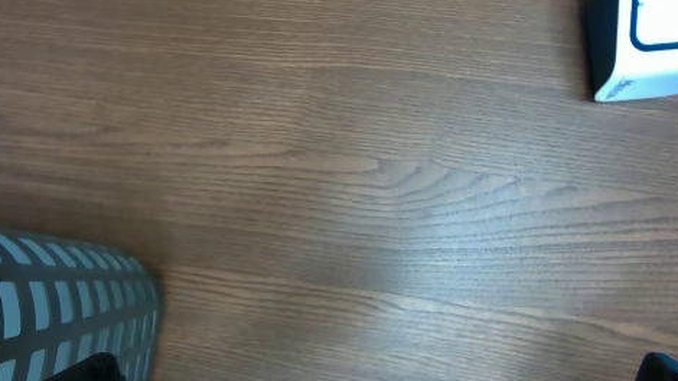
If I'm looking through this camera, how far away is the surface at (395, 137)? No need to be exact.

About 18 inches.

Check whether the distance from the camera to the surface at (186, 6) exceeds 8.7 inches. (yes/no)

Yes.

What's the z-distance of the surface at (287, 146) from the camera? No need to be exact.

About 18 inches.

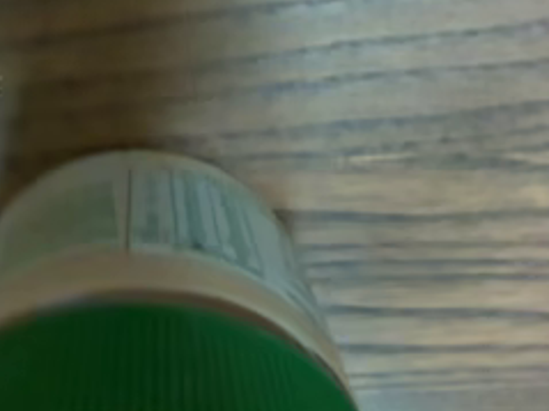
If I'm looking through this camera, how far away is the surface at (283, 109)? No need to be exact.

About 6 inches.

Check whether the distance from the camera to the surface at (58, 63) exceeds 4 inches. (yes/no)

Yes.

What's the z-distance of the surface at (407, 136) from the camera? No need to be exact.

About 6 inches.

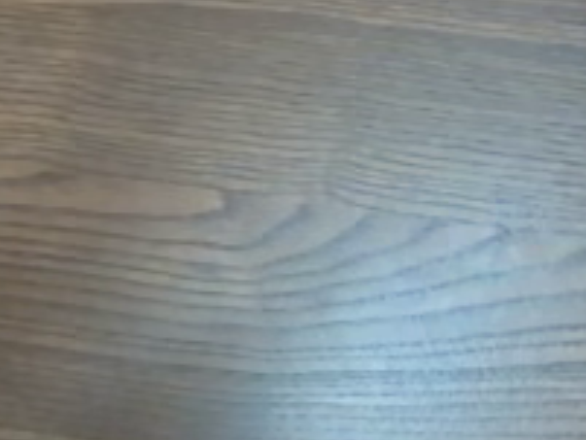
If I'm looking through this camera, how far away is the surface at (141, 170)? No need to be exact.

About 18 inches.

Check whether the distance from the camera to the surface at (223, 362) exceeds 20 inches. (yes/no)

No.

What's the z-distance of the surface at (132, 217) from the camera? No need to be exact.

About 17 inches.

